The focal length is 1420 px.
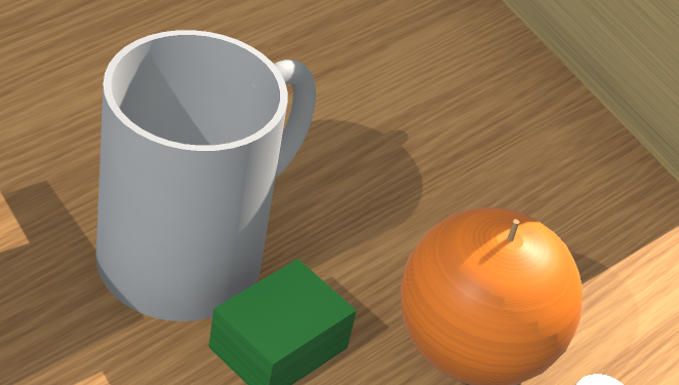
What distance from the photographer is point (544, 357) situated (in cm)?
55.8

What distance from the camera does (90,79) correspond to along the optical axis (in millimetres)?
692

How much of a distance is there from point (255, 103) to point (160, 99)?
0.041 metres

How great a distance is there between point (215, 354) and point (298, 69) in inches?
4.85

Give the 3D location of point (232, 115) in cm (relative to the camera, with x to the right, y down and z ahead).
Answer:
(-4.5, -3.2, 59.7)

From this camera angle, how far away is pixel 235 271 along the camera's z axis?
22.98 inches

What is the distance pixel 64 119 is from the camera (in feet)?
2.195

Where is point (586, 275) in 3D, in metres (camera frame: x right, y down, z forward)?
(0.113, 0.038, 0.647)

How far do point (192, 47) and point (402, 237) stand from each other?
138mm

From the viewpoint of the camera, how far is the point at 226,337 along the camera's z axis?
0.570 m

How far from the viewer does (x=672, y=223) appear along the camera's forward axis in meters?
0.681

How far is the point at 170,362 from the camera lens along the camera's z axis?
576 millimetres

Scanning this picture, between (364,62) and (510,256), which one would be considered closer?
(510,256)

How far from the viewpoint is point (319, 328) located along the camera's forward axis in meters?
0.569

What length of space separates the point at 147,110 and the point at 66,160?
0.248ft
